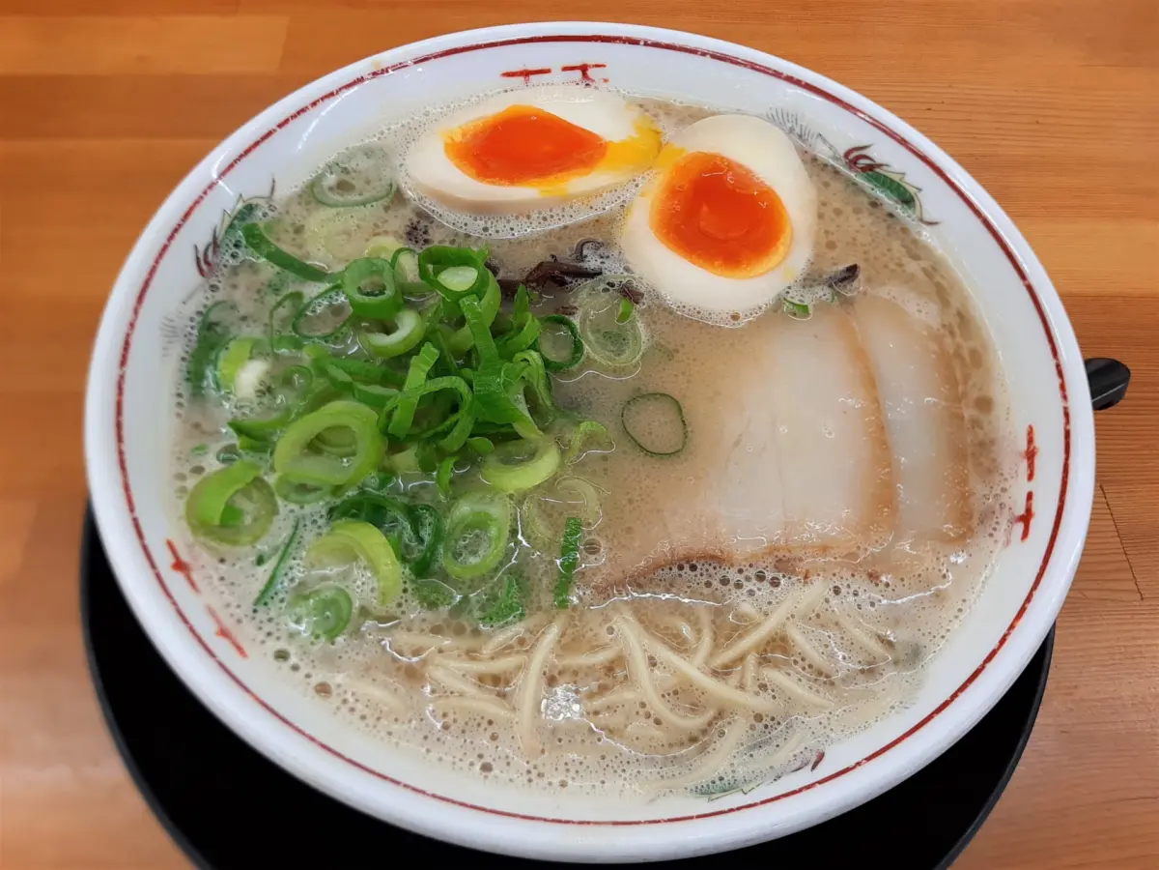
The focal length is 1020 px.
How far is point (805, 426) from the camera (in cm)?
20.7
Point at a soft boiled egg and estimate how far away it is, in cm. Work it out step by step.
Location: (533, 149)
Edge pixels: (406, 167), (659, 130)
Span in pixels = √((659 - 406)² + (167 - 130)²) = 256 px
Actual span ≈ 5.8 cm
Distance from the camera = focal length · actual span / span in pixels = 1020 · 5.8 / 256 = 23.1 cm
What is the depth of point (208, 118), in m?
0.279
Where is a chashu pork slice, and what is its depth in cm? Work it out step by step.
Location: (771, 454)
Edge pixels: (599, 580), (868, 360)
Span in pixels = √((868 - 599)² + (580 - 360)²) = 348 px
Actual span ≈ 7.0 cm
Distance from the camera = focal length · actual span / span in pixels = 1020 · 7.0 / 348 = 20.5 cm
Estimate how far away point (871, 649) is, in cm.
18.8
